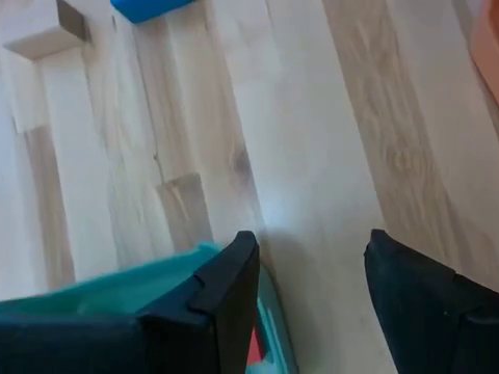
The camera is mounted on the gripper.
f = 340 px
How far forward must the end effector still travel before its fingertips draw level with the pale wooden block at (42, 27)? about 21.3 centimetres
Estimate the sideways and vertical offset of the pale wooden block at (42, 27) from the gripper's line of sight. 21.1 centimetres to the left, then 8.9 centimetres up
